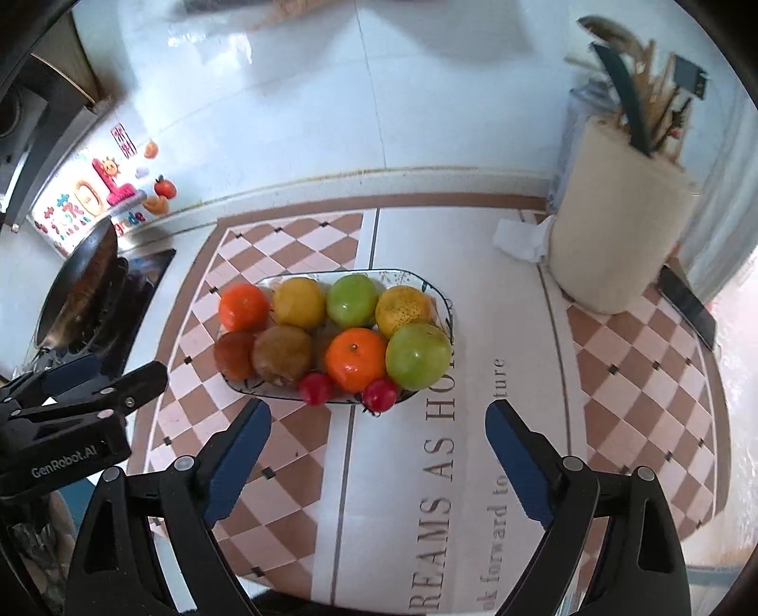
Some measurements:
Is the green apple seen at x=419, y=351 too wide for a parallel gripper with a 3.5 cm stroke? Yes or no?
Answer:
yes
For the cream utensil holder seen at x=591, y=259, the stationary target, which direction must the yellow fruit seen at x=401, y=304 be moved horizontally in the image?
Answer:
right
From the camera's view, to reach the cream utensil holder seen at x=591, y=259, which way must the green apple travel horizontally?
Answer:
right
